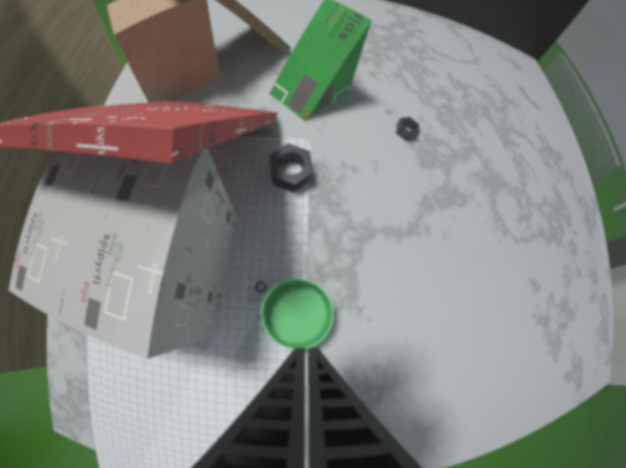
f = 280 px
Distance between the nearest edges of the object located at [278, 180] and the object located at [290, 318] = 3.3 inches
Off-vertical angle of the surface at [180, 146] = 0 deg
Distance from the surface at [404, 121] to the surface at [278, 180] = 6.6 inches
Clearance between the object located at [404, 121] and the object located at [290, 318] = 7.7 inches
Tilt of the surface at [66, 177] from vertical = 90 deg
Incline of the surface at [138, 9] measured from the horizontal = 0 deg
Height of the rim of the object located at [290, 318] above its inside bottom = 0.9 inches
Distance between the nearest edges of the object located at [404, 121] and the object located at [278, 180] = 4.5 inches
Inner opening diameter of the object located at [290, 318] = 2.1 inches
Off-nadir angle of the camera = 17 deg
